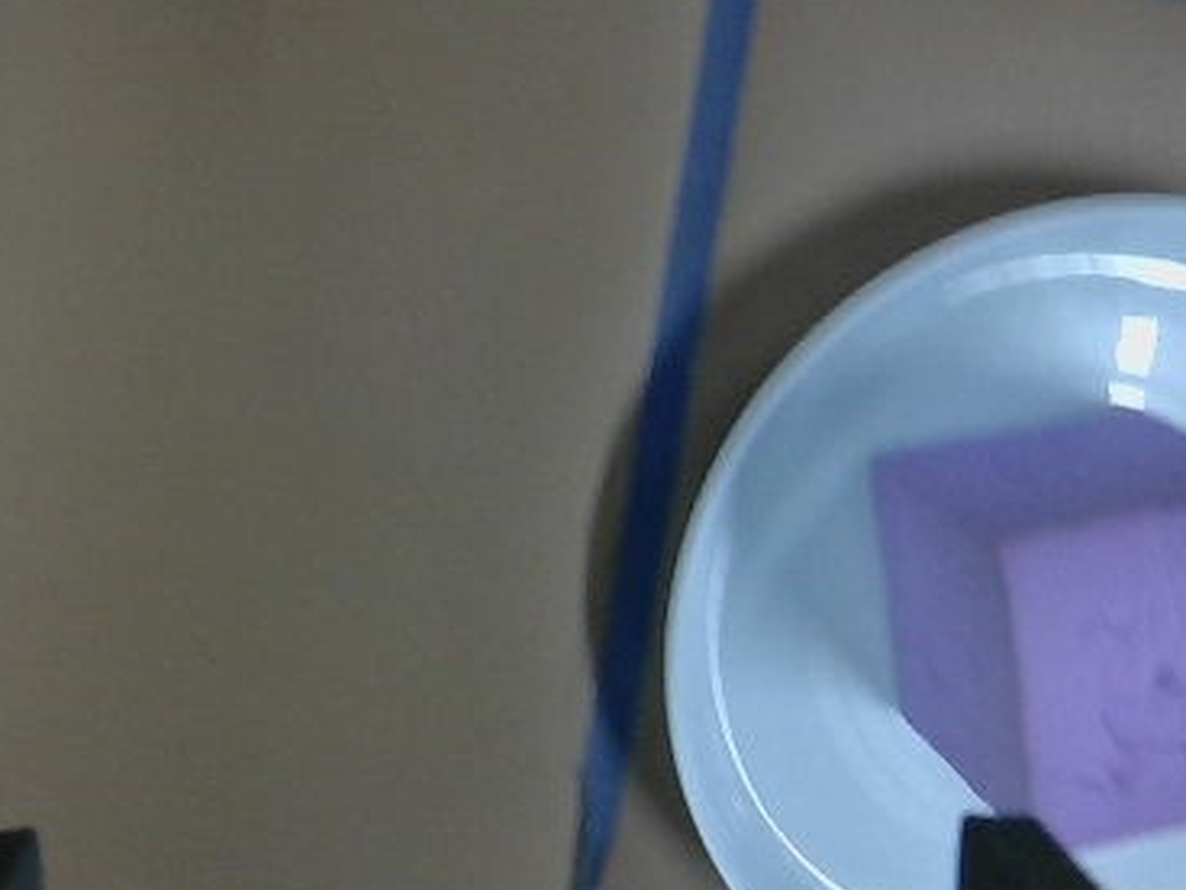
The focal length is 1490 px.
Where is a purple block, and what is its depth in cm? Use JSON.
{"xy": [1103, 582], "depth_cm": 27.5}
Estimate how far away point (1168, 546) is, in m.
0.275
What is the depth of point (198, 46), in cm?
30.4
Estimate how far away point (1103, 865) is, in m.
0.345
